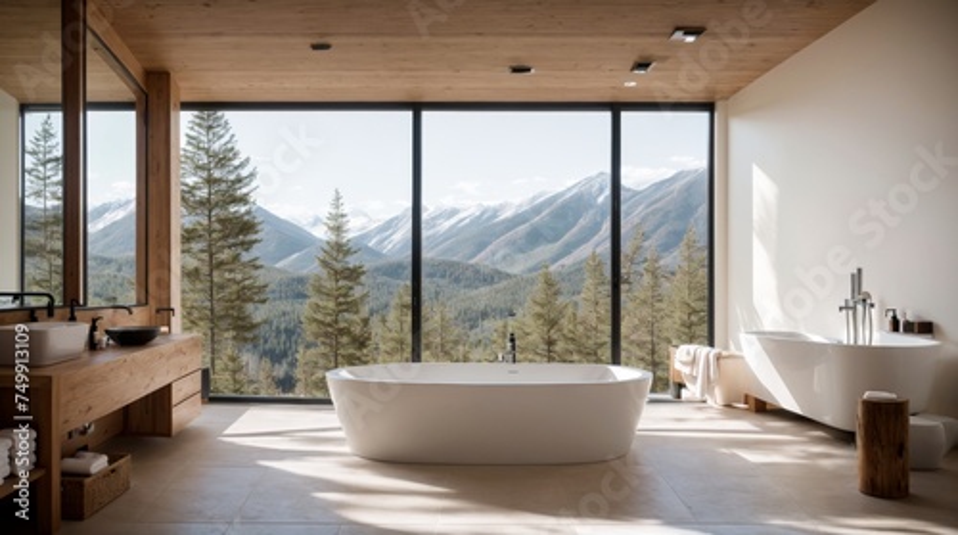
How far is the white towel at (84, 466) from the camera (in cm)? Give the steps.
Edge pixels: (61, 468), (108, 463)
True size ≈ 20.5 cm
Size in the image = √((108 - 61)² + (468 - 463)²) = 47 px
Focal length ≈ 780 px
Depth = focal length · true size / size in the image = 780 · 20.5 / 47 = 340.2 cm
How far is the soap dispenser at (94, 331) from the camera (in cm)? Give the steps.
Edge pixels: (96, 316), (92, 350)
True size ≈ 18.0 cm
Size in the image = √((96 - 92)² + (350 - 316)²) = 34 px
Depth = focal length · true size / size in the image = 780 · 18.0 / 34 = 412.9 cm
